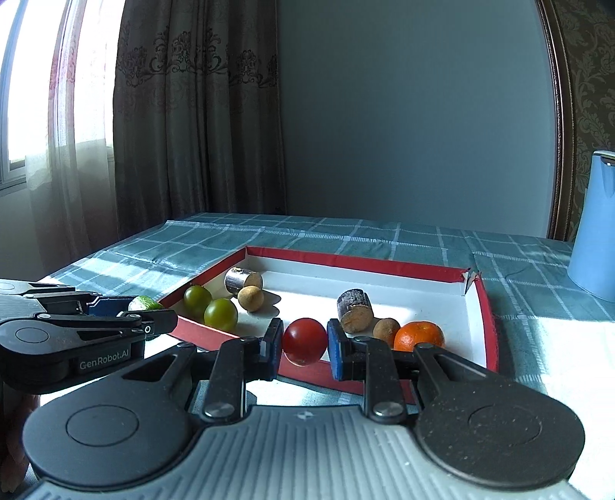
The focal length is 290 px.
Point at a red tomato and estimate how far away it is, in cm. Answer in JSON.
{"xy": [305, 340], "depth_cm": 12.9}
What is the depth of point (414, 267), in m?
0.340
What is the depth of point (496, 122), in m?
0.789
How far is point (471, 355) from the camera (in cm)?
22.4
